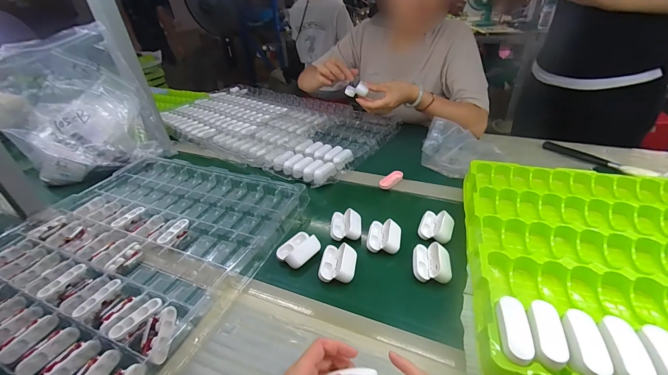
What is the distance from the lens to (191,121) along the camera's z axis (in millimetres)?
922

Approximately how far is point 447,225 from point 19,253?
28.93 inches

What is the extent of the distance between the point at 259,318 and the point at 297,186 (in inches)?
10.42

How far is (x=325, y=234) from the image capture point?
1.806ft

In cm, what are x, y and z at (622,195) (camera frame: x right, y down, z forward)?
(47.5, 1.3, 49.8)

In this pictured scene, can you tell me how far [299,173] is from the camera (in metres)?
0.70

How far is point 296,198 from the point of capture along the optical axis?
1.934 feet

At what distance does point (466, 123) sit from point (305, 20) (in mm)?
1566

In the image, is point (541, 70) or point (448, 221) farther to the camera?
point (541, 70)

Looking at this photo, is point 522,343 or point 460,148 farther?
point 460,148

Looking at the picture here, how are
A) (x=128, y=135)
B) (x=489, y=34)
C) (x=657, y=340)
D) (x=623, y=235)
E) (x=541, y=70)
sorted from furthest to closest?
1. (x=489, y=34)
2. (x=541, y=70)
3. (x=128, y=135)
4. (x=623, y=235)
5. (x=657, y=340)

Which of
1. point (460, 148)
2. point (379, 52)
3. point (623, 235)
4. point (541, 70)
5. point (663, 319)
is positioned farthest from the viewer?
point (541, 70)

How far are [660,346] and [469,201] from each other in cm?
26.9

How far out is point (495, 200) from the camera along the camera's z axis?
1.641 ft

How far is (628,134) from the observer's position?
89.0 cm

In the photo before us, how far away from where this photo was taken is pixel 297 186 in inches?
23.63

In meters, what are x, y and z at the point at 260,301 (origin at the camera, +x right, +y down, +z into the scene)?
(-0.105, 0.163, 0.431)

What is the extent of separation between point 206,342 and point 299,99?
0.85m

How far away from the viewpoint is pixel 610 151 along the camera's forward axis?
74.6 cm

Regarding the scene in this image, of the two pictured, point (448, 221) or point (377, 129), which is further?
point (377, 129)

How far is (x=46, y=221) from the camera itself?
0.58 metres

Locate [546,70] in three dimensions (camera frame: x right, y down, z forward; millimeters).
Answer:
(710, -390, 1010)

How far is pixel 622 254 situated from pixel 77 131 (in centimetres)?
109.0
